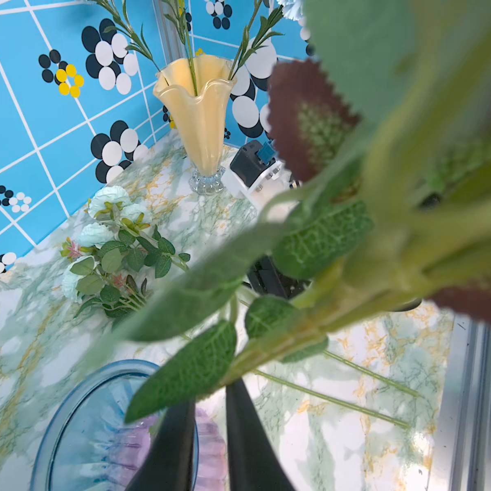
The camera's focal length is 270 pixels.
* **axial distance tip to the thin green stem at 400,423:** 13 centimetres
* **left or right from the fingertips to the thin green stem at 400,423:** right
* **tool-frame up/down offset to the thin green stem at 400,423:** down by 25 centimetres
